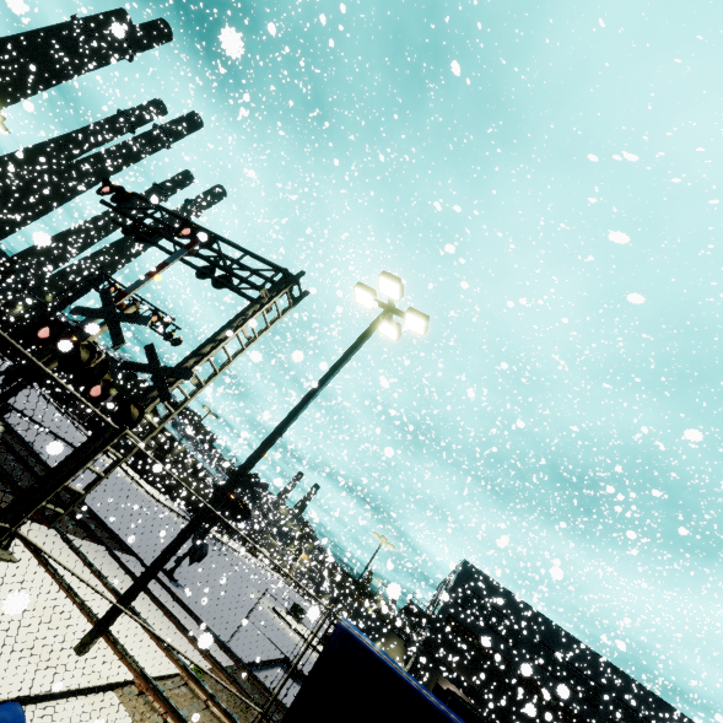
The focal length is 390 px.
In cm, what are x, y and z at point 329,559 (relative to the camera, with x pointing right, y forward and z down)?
(-74, 926, 458)

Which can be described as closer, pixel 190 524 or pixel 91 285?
pixel 190 524

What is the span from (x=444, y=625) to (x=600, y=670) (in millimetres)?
15377

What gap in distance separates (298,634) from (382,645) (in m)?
20.6

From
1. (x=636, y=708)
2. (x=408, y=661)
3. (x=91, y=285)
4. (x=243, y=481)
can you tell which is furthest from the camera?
(x=408, y=661)

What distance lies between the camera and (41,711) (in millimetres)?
5549

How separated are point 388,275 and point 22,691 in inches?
387

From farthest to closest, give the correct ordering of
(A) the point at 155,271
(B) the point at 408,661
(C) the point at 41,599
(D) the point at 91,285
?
(B) the point at 408,661
(D) the point at 91,285
(A) the point at 155,271
(C) the point at 41,599

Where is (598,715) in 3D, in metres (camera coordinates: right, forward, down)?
(22.11, 36.61, 32.89)

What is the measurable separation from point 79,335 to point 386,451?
7.28 meters

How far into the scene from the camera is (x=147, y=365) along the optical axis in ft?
30.8

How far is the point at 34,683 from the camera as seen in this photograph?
5.65 m

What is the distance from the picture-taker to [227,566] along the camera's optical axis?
37.2 m

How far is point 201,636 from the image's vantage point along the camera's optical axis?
523cm

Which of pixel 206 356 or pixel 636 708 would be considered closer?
pixel 206 356

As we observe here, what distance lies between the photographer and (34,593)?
7.66 m

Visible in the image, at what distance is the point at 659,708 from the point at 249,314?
5294 cm

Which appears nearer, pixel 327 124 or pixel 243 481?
pixel 327 124

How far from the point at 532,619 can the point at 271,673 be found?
3470 centimetres

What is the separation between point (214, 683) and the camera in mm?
10589

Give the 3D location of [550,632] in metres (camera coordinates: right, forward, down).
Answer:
(19.53, 40.50, 27.91)

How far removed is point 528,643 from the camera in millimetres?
39905

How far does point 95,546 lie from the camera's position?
1251 centimetres
